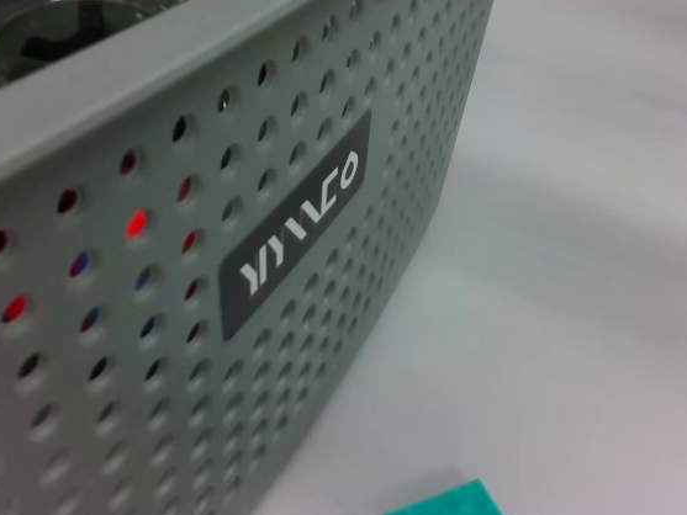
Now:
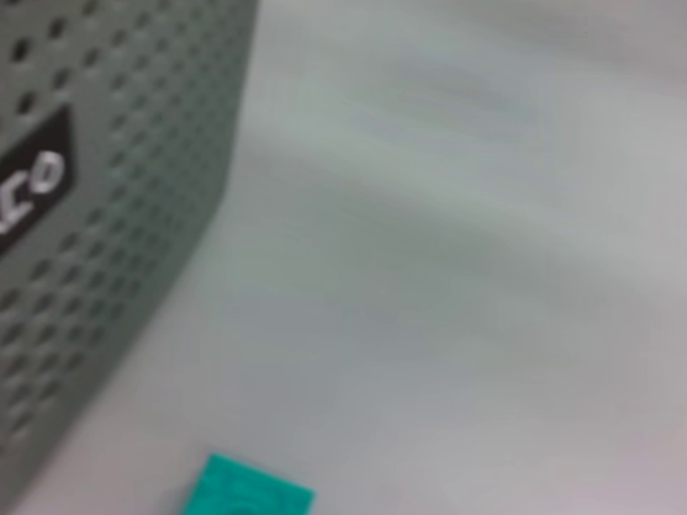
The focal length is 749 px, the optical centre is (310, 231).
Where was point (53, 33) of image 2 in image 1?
[371, 46]
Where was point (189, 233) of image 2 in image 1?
[415, 237]
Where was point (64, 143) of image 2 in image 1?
[362, 144]
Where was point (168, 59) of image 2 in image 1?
[429, 70]
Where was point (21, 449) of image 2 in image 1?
[298, 421]
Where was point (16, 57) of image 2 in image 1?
[348, 66]
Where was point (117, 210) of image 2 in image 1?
[381, 208]
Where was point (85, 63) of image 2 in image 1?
[385, 73]
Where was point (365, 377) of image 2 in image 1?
[595, 382]
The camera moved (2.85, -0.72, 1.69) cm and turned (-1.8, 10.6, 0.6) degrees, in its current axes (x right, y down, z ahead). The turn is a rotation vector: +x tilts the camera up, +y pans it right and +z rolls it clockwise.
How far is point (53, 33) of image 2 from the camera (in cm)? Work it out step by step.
Same point in image 1: (371, 46)
Lens distortion: small
Corrected for the turn = (371, 46) rotated by (1.8, -10.6, -0.6) degrees = (230, 20)
Shift in x = 230 - 53 = 177 px
Pixels from centre = 230 - 310 = -80 px
Depth = (focal length · move right - pixels from centre · move ahead) / shift = (749 · 2.85 - (-80) · 1.69) / 177 = (2134.65 - (-135.2)) / 177 = 2269.85 / 177 = 12.8 cm
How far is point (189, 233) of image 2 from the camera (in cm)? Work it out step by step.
Same point in image 1: (415, 237)
Lens distortion: small
Corrected for the turn = (415, 237) rotated by (1.8, -10.6, -0.6) degrees = (276, 213)
Shift in x = 276 - 189 = 87 px
Pixels from centre = 276 - 310 = -34 px
Depth = (focal length · move right - pixels from centre · move ahead) / shift = (749 · 2.85 - (-34) · 1.69) / 87 = (2134.65 - (-57.46)) / 87 = 2192.11 / 87 = 25.2 cm
